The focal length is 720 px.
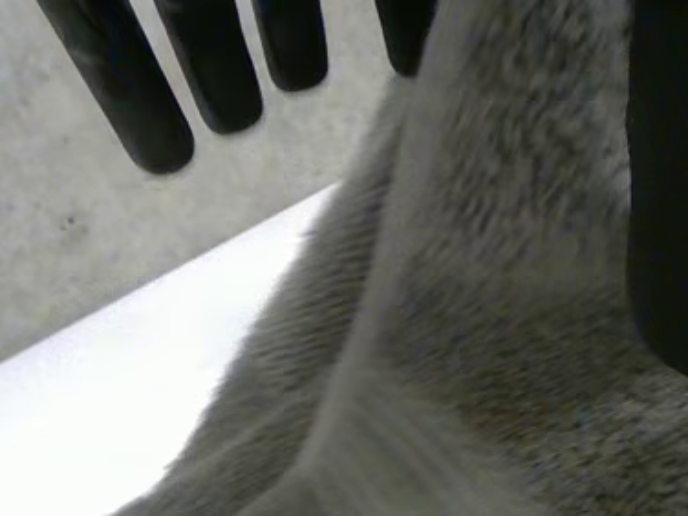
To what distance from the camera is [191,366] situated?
16.13 inches

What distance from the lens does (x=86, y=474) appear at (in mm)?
323

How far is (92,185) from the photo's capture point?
0.630m

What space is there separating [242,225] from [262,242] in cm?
8.2

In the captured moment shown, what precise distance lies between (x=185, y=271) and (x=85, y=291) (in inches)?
3.33

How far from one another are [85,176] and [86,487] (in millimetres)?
373

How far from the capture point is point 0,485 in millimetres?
345

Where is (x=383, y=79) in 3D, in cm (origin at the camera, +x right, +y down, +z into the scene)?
(5.0, -22.3, 89.5)

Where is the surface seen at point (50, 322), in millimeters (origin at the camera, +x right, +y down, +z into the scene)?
(-236, 52, 600)

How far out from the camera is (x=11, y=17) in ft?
1.933

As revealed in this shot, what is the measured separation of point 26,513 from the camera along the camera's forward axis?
0.309 m

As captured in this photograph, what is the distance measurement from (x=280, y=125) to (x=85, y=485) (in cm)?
52.4

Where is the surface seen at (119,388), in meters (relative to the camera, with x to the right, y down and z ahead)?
(-0.125, 0.074, 0.416)

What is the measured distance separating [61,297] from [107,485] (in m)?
0.335

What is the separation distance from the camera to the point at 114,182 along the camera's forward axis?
0.644 m

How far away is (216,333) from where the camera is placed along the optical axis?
44.6 cm

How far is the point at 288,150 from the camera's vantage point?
0.783 metres

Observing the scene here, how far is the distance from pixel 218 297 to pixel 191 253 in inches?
6.85
